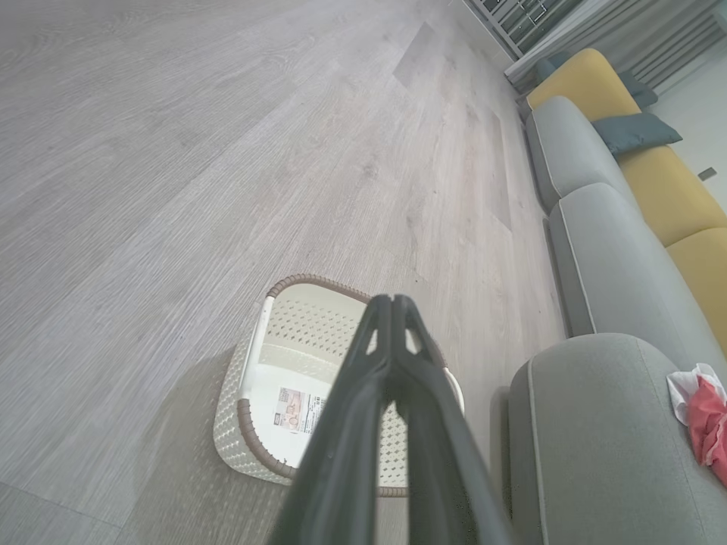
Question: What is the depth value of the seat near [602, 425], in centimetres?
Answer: It's roughly 59.7 centimetres from the lens.

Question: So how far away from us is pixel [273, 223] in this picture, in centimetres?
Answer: Depth: 71.4 centimetres.

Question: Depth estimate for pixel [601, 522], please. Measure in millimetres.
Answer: Around 516 millimetres.

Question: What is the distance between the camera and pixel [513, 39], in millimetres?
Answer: About 3651 millimetres.

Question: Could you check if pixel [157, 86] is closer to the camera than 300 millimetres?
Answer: Nope

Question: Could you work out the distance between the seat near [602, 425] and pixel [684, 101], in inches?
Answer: ~148.2 inches

